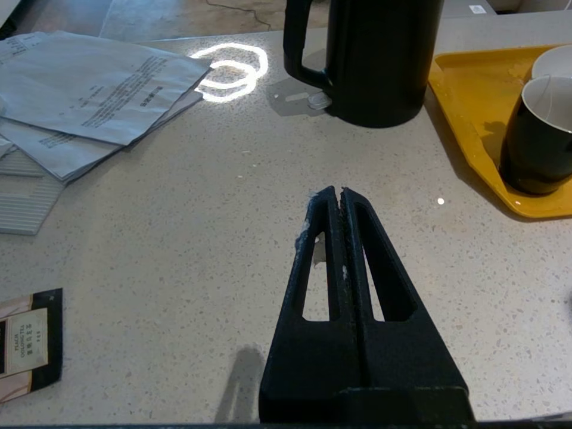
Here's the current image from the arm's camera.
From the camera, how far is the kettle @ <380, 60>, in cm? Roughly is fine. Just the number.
43

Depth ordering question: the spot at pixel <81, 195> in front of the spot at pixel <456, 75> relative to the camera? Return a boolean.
true

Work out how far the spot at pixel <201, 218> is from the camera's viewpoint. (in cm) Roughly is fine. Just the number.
41

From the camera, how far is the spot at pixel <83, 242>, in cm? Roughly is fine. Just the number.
40

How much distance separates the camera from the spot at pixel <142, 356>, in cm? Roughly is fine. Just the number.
33

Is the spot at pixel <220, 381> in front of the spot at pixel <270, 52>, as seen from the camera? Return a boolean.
true

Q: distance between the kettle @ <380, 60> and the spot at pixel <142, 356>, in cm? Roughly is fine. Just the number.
38

